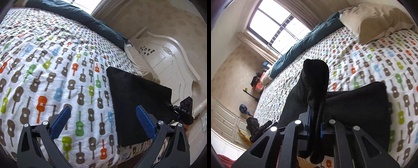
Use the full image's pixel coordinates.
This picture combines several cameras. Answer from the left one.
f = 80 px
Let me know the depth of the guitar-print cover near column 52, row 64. 155 millimetres.
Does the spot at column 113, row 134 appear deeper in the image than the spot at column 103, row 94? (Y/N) N.
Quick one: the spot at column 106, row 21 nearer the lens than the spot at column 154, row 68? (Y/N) N.
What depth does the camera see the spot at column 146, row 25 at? 1102 millimetres.
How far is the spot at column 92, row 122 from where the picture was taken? 145 millimetres.
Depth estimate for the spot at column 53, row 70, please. 150 millimetres.
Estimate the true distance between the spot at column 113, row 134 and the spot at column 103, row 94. 108 millimetres.
